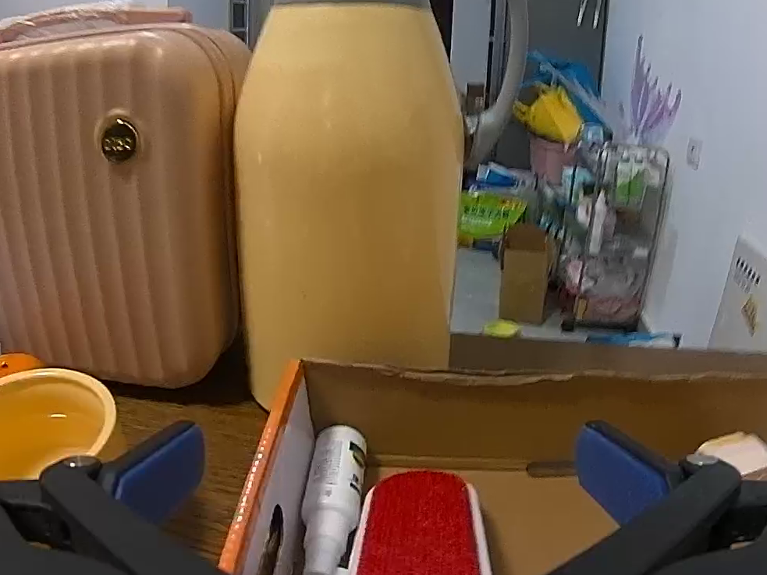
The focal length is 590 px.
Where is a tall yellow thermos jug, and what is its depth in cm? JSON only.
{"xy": [348, 168], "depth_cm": 30.3}
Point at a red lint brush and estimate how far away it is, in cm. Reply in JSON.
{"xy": [424, 530], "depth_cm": 23.1}
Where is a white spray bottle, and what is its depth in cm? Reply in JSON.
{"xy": [333, 491], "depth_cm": 27.2}
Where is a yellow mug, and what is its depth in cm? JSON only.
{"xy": [25, 426], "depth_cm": 25.9}
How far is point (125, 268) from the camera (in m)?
0.329
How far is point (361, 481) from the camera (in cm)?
29.3
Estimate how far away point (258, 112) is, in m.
0.304
